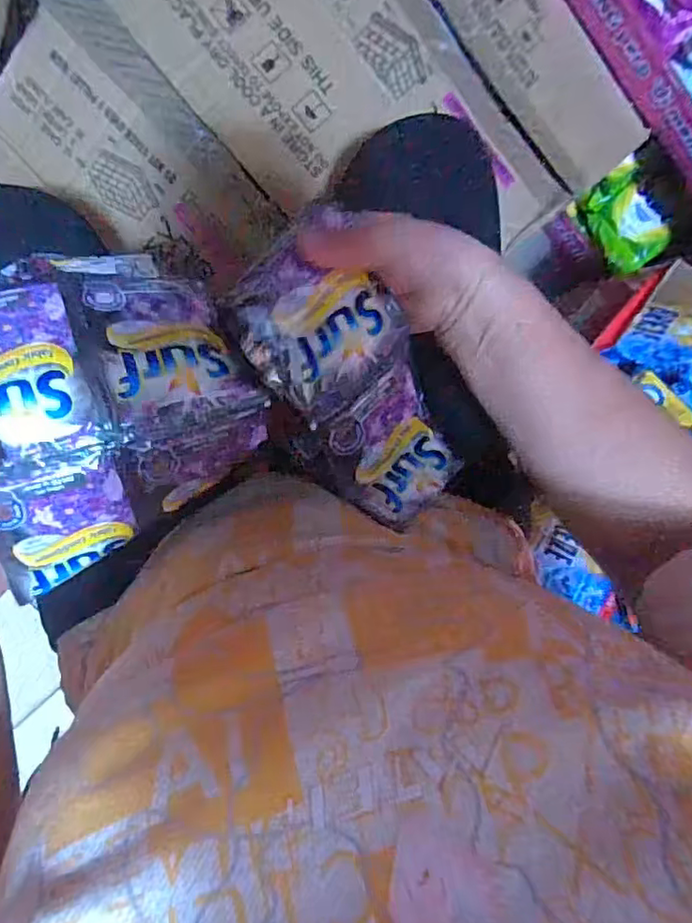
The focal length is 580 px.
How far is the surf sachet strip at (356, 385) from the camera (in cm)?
35.2
